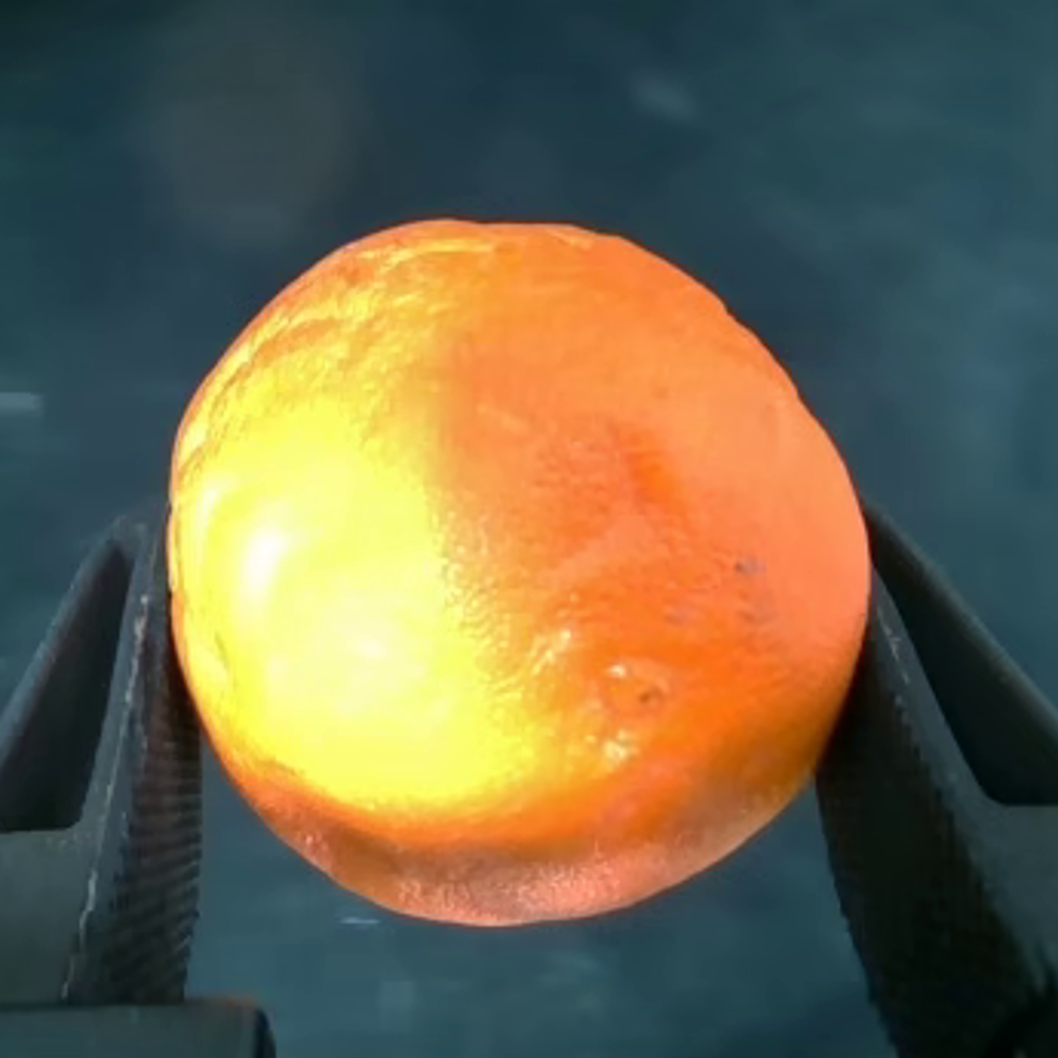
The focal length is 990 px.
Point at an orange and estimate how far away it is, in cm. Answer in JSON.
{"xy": [522, 578], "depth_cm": 7.7}
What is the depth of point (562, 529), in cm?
7.7
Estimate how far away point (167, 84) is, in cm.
15.1
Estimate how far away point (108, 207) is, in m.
0.154
